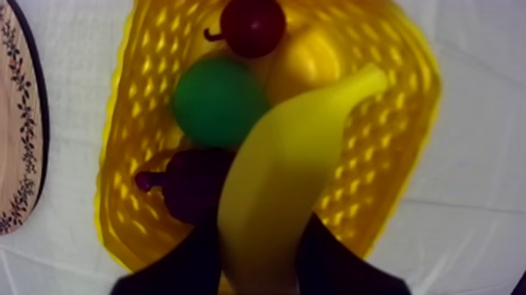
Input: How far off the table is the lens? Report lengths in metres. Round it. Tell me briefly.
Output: The camera is 0.24 m above the table.
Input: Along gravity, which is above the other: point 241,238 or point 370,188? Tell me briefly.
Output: The one that's higher is point 241,238.
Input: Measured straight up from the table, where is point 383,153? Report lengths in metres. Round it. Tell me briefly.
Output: Measured up from the table, point 383,153 is at 0.06 m.
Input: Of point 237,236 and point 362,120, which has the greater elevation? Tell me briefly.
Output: Of point 237,236 and point 362,120, point 237,236 is higher.
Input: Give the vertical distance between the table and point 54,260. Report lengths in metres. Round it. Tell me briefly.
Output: Relative to the table, the height of point 54,260 is 0.00 m.
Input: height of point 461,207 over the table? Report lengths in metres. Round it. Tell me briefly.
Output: Measured up from the table, point 461,207 is at 0.00 m.
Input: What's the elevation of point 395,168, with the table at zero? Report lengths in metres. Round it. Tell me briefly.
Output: Point 395,168 is 0.08 m above the table.
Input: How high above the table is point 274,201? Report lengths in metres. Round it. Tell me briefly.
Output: Relative to the table, the height of point 274,201 is 0.16 m.
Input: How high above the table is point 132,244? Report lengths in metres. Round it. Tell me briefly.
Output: Point 132,244 is 0.09 m above the table.
